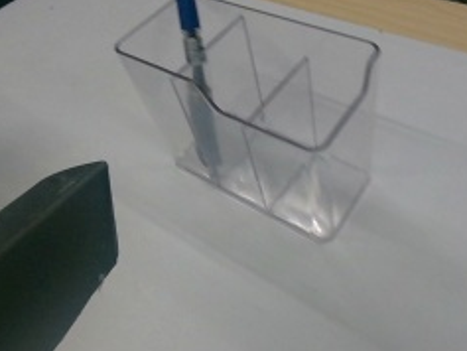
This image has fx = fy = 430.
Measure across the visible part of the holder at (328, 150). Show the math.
Real span ≈ 11.1 cm
Edges: (220, 187), (269, 13)
Span in pixels = sqrt((269 - 220)^2 + (187 - 13)^2) = 181 px
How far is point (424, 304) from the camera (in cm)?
21.9
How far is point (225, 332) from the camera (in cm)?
22.3
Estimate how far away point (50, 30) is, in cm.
43.7
